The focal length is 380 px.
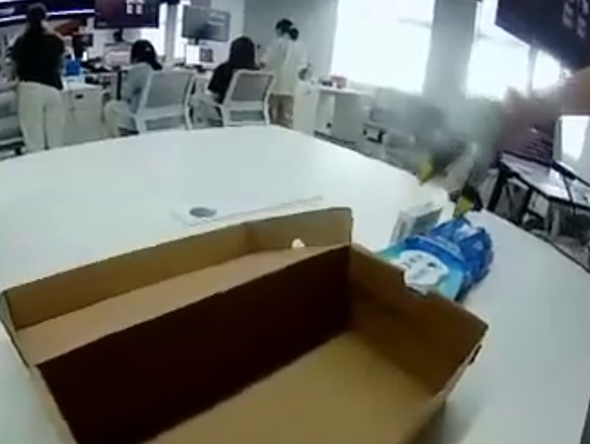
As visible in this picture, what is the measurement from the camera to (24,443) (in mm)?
188

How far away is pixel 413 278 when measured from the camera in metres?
0.42

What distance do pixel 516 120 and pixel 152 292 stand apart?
533mm

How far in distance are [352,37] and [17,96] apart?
4258 mm

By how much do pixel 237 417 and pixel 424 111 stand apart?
4705 mm

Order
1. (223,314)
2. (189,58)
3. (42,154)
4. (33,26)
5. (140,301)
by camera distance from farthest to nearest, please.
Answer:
(189,58) → (33,26) → (42,154) → (140,301) → (223,314)

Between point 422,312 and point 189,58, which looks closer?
point 422,312

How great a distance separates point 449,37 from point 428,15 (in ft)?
1.38

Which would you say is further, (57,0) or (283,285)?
(57,0)

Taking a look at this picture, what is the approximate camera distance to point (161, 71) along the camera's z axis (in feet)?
7.82

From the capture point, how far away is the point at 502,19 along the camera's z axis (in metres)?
0.83

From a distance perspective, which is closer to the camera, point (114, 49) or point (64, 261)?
point (64, 261)

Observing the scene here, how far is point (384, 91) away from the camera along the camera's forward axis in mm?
4660

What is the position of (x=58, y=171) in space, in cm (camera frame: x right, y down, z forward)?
(-49.4, -12.6, 70.0)

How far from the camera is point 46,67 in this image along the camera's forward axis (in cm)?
203.8

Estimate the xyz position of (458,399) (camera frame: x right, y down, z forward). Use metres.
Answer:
(0.163, 0.159, 0.313)

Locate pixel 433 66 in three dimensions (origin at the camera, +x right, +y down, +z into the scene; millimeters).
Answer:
(1793, -1995, 4347)

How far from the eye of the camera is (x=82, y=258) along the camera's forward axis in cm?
42.1

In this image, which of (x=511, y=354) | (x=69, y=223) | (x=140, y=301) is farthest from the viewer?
(x=69, y=223)

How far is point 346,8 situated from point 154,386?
574.8cm

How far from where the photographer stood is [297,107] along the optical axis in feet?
12.50

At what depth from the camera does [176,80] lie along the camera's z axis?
2523 millimetres

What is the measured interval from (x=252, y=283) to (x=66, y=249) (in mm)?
308
